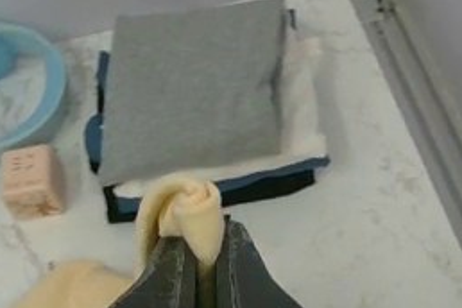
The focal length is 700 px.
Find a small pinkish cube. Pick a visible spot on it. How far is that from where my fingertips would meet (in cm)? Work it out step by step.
Where the fingertips would meet: at (206, 235), depth ≈ 14.9 cm
Small pinkish cube: at (29, 171), depth ≈ 72.5 cm
Ahead = object depth − fingertip depth = 72.5 − 14.9 = 57.6 cm
Right of the fingertips ≈ -19.0 cm
Down from the fingertips ≈ 1.4 cm
Total distance = √(ahead² + right² + down²) = √(57.6² + (-19.0)² + 1.4²) = 60.7 cm
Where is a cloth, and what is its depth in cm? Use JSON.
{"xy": [192, 99], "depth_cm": 68.9}
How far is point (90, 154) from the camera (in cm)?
77.4
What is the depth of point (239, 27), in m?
0.726
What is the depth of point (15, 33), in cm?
84.2
